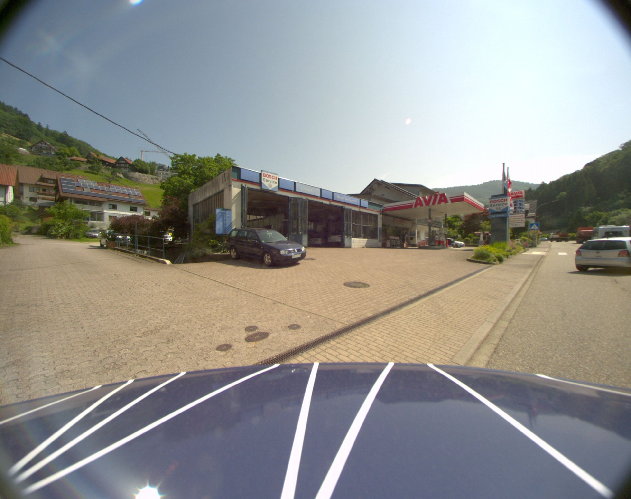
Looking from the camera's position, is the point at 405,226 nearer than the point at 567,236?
Yes

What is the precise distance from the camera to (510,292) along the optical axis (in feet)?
20.7

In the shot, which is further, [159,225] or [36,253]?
[159,225]

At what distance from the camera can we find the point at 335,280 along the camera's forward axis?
23.3ft

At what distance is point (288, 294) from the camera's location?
5.90m

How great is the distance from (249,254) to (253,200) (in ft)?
31.6

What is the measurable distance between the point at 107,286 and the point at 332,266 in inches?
287

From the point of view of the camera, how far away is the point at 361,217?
22414mm

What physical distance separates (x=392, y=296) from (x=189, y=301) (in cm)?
498

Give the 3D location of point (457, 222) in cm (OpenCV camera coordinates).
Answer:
(3155, -654, 4981)

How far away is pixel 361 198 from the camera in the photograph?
71.4 feet

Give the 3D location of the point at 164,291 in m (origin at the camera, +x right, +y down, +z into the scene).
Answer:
(-4.11, 1.05, 5.98)

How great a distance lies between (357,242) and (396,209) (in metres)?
6.42

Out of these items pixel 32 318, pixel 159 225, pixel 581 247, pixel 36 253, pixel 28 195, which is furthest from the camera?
pixel 28 195

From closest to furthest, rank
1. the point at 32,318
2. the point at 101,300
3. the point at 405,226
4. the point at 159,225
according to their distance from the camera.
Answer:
the point at 32,318, the point at 101,300, the point at 159,225, the point at 405,226

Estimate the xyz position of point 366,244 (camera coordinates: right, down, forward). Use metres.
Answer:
(5.18, -0.79, 22.85)

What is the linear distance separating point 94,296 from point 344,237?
17140mm

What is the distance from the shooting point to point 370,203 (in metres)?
22.9

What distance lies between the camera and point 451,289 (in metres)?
6.59

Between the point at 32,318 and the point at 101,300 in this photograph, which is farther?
the point at 101,300

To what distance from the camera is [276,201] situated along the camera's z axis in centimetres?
1934

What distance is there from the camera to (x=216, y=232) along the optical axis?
497 inches

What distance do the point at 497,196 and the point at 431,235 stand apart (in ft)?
22.6
